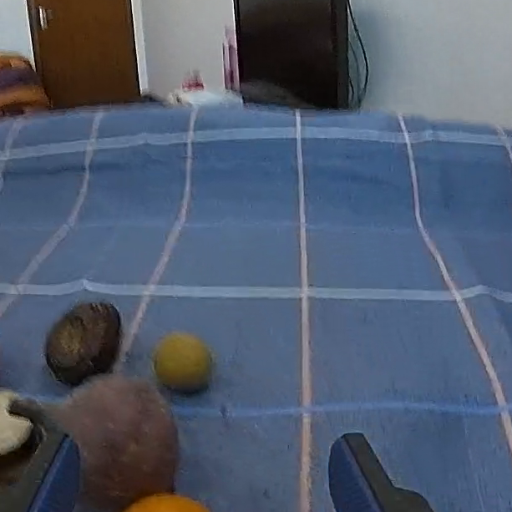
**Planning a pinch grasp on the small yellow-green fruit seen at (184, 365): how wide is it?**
Roughly 2.6 centimetres.

